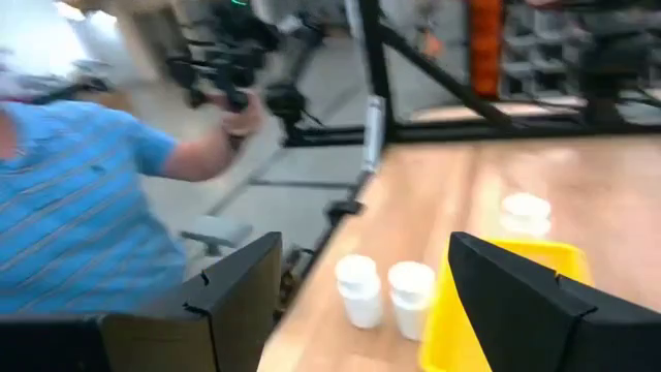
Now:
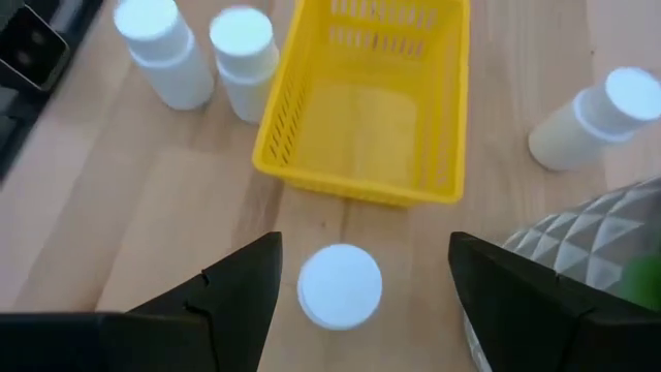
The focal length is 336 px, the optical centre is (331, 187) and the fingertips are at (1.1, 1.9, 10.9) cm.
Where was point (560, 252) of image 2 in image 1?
out of view
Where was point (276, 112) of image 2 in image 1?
[435, 329]
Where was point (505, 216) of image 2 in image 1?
out of view
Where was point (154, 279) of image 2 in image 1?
out of view
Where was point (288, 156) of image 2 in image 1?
[446, 367]
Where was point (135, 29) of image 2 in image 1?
[347, 275]
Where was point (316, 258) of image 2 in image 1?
out of view
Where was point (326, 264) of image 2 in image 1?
out of view
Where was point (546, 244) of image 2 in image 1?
out of view
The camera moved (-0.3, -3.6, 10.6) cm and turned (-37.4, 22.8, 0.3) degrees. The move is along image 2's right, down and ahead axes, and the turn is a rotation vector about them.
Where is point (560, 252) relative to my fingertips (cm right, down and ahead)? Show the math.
Same point in image 1: out of view, so can't triangulate
Depth ~ 13.4 cm
Right of the camera = (x - centre x) * depth / focal length = (560 - 331) * 13.4 / 336 = 9.1 cm
Down from the camera = (y - centre y) * depth / focal length = (252 - 187) * 13.4 / 336 = 2.6 cm
From the fingertips = (right, down, depth) - fingertips = (9.1, 2.6, 13.4) - (1.1, 1.9, 10.9) = (8.0, 0.7, 2.5) cm
Between the fingers? no
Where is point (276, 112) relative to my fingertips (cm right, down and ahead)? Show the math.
Same point in image 1: (435, 329)
Lens distortion: small, but the point shifts too little to triangulate reliably
Depth ~ 19.0 cm
Right of the camera = (x - centre x) * depth / focal length = (276 - 331) * 19.0 / 336 = -3.1 cm
Down from the camera = (y - centre y) * depth / focal length = (112 - 187) * 19.0 / 336 = -4.2 cm
From the fingertips = (right, down, depth) - fingertips = (-3.1, -4.2, 19.0) - (1.1, 1.9, 10.9) = (-4.2, -6.1, 8.1) cm
Between the fingers? no
